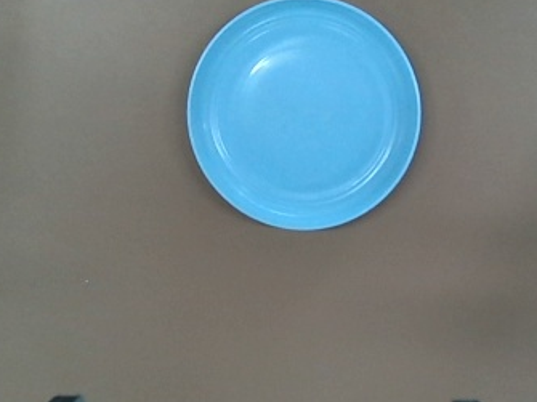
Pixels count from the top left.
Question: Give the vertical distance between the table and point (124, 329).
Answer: approx. 0.000m

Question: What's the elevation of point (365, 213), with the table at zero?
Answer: approx. 0.021m

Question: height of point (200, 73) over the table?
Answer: approx. 0.017m

